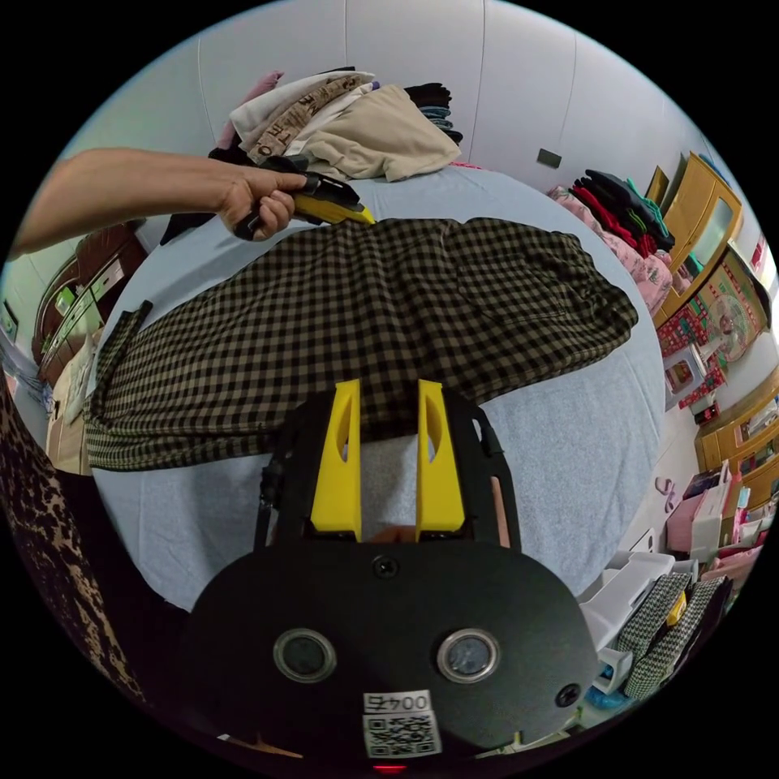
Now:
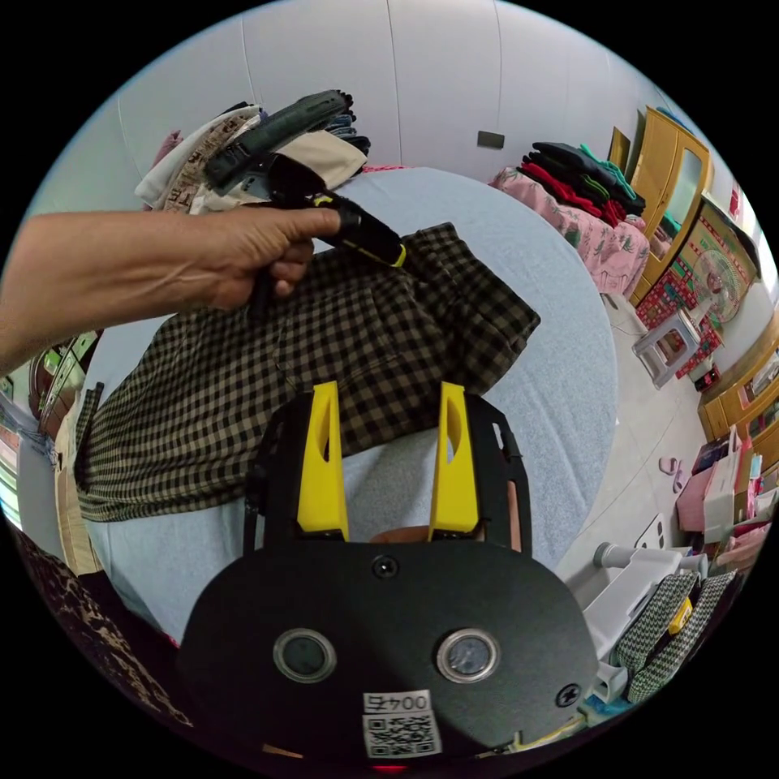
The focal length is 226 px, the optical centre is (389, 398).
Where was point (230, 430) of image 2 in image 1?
[441, 326]
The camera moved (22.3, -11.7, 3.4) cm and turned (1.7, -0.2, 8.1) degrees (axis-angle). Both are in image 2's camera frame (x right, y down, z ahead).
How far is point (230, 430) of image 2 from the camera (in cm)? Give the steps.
Same point in image 1: (441, 326)
Lens distortion: too large to triangulate
Depth ≈ 21.3 cm
